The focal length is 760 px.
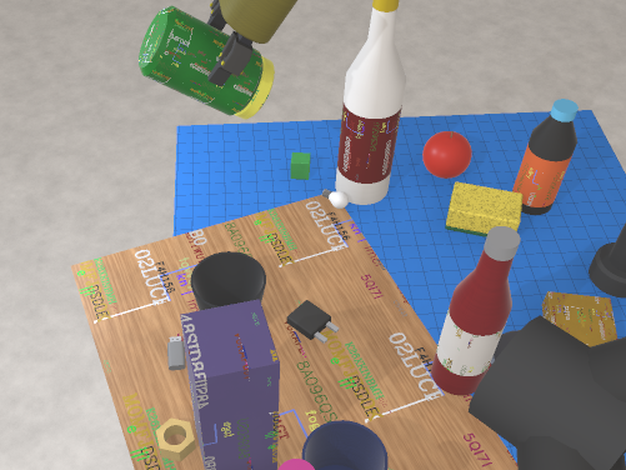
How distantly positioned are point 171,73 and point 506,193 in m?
0.517

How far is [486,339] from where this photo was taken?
810mm

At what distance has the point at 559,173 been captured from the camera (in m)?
1.050

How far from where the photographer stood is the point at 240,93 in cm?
80.2

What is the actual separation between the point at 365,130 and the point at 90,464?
0.889 m

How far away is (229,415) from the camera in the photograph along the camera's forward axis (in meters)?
0.698

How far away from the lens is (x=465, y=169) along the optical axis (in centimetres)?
112.7

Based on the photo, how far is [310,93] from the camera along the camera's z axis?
2.325m

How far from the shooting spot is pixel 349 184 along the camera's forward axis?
1083mm

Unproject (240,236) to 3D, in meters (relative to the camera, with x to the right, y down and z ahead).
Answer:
(-0.100, 0.003, 1.047)

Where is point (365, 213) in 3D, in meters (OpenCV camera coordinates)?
(0.073, -0.030, 1.091)

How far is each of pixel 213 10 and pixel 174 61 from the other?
9.2 cm

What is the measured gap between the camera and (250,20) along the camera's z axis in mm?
733

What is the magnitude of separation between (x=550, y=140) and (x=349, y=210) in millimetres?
275
